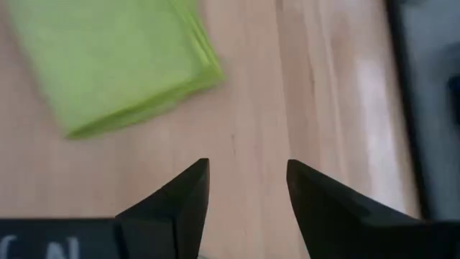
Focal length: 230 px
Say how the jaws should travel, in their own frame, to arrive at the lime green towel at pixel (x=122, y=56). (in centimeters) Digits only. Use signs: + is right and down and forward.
[-11.1, -4.2, 13.0]
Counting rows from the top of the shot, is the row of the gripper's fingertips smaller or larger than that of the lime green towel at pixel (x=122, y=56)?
larger
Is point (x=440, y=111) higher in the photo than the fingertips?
yes
